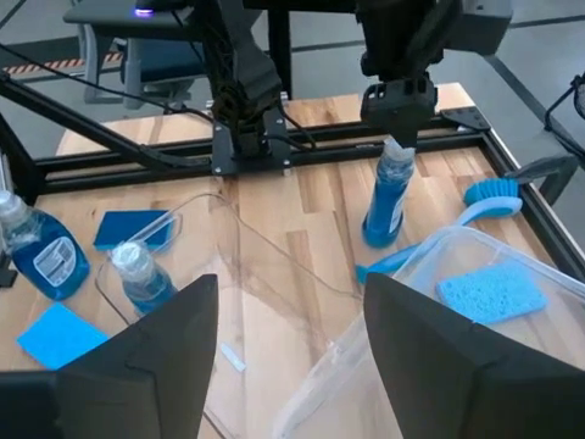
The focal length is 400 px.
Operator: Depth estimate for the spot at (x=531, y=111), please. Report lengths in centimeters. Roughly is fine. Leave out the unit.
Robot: 211
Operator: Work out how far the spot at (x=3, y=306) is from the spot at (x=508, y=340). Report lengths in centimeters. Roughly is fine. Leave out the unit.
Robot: 60
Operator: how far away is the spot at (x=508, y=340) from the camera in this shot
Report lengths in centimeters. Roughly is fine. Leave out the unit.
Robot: 7
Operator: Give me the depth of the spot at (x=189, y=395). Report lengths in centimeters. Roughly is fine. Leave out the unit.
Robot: 7
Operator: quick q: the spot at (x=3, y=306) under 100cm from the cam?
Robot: yes
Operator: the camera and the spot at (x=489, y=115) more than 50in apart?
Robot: yes
